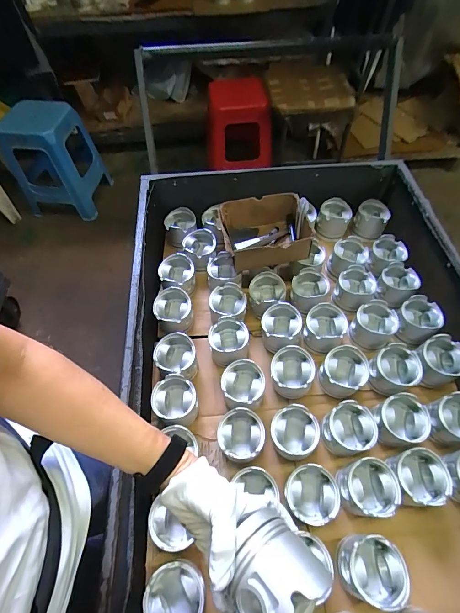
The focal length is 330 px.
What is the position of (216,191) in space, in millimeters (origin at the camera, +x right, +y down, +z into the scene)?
(-37, -326, 927)

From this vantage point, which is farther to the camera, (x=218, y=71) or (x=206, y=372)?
(x=218, y=71)

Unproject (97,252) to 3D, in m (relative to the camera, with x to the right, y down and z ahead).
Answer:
(-0.668, -0.272, 1.642)

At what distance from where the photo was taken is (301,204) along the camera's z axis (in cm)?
79.1

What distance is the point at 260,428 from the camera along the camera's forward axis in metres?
0.644

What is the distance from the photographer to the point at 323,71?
4.958 feet

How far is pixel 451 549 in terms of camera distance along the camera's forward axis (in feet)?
1.988

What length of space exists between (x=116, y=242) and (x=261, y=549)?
1530 mm

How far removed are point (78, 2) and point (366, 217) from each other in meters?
1.576

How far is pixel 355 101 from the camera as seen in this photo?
153.9cm

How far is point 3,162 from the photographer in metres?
1.640

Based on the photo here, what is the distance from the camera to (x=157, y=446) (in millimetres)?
365

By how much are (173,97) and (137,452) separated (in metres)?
1.968

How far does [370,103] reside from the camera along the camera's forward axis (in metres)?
2.097

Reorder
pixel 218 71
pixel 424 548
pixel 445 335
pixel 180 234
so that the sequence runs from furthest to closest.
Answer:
pixel 218 71, pixel 180 234, pixel 445 335, pixel 424 548

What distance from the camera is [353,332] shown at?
2.534 feet

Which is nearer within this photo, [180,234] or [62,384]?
[62,384]

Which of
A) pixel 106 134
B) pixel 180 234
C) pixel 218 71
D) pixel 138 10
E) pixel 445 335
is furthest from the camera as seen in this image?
pixel 106 134

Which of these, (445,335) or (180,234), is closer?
(445,335)

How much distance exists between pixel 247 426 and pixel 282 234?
19.65 inches

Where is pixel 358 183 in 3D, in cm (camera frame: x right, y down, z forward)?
(38.3, -36.7, 97.5)

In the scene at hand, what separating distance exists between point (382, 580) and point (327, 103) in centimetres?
170.5

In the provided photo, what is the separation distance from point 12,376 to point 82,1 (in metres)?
1.854
